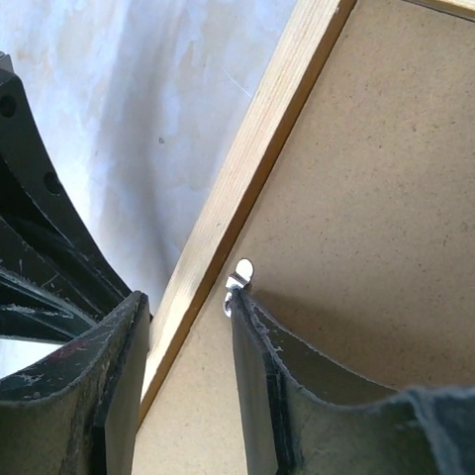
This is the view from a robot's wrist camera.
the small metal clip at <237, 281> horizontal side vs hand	right
